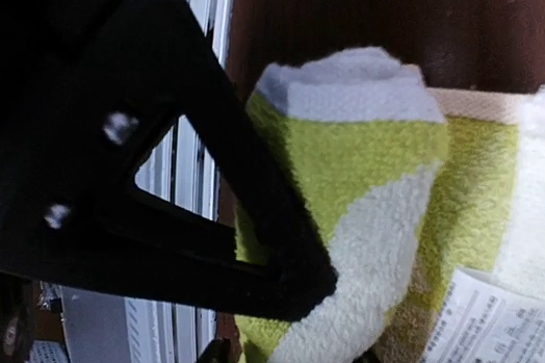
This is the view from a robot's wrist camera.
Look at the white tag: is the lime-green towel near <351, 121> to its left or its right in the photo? left
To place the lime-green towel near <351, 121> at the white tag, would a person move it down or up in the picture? down
